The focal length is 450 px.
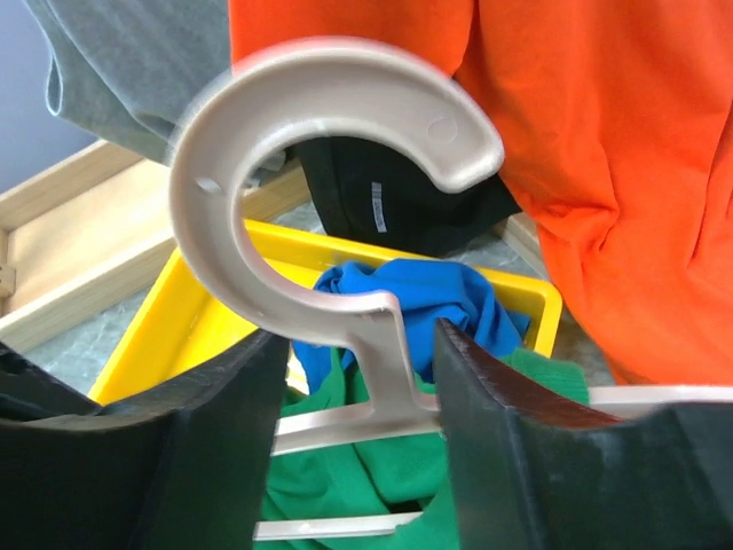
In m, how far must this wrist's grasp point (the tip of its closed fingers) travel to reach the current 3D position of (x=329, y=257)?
0.287

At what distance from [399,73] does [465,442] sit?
0.259 ft

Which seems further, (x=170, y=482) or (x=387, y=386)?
(x=387, y=386)

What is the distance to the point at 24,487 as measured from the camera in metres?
0.044

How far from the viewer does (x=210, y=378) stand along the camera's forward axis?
0.093m

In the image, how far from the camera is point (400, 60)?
0.081 metres

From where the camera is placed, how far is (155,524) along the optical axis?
6.7cm

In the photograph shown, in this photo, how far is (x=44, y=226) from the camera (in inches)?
25.09

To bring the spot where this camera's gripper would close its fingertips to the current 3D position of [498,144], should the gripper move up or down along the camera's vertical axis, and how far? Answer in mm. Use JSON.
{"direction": "up", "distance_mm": 44}

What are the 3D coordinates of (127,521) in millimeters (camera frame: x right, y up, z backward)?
(-34, -34, -61)

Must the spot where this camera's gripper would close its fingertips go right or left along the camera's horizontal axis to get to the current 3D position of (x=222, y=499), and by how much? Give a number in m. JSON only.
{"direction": "left", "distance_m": 0.025}

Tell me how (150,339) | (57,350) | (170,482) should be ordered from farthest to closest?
(57,350), (150,339), (170,482)

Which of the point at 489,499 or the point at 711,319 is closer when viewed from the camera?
the point at 489,499

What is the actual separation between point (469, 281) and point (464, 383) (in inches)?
9.76

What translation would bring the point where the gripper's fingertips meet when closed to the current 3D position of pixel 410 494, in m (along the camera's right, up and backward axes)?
(0.025, -0.107, -0.103)

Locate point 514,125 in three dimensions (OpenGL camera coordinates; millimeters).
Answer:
(94, 99, -303)

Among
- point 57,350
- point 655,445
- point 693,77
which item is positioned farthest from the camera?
point 57,350

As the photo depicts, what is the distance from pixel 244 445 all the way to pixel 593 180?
0.327 meters

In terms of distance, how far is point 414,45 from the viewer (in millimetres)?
260

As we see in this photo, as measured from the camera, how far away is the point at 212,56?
37.6 cm

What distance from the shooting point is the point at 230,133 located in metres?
0.089

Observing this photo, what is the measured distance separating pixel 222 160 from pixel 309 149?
0.806 feet

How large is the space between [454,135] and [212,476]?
81mm

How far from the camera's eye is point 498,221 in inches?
15.59

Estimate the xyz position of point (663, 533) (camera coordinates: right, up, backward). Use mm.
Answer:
(24, -22, -37)

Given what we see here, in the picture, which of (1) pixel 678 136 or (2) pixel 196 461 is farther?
(1) pixel 678 136

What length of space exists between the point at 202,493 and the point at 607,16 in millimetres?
334
